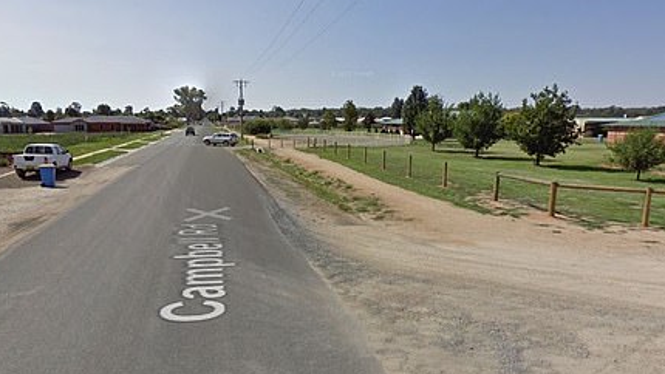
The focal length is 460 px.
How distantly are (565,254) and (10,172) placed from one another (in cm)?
2368

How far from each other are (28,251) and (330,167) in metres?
17.4

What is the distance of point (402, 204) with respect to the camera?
43.3 feet

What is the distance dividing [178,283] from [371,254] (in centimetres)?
336

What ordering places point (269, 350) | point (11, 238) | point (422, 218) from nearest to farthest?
point (269, 350) → point (11, 238) → point (422, 218)

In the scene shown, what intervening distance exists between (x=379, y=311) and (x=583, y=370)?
7.03 feet

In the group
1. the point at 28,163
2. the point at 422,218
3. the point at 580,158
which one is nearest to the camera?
the point at 422,218

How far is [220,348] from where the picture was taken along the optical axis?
4.36 meters

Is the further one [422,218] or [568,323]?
[422,218]

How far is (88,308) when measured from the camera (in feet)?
17.3

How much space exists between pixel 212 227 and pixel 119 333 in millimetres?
5204

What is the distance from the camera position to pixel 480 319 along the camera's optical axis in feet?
17.2

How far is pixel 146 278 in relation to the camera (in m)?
6.37

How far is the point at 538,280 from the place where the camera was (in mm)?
6671

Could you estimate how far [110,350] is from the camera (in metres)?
4.30

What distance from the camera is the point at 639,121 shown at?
227 feet

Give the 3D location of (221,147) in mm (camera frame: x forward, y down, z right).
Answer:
(43829, -3794, -10697)

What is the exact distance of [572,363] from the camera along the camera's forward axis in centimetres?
423

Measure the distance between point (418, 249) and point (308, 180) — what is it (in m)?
11.7

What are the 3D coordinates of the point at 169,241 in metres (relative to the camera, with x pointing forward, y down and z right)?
(8.49, 1.03, -3.06)

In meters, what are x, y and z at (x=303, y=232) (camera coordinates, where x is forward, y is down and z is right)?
(9.75, 0.98, -0.62)

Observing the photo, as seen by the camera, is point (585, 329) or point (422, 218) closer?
point (585, 329)

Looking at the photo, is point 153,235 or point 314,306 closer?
point 314,306
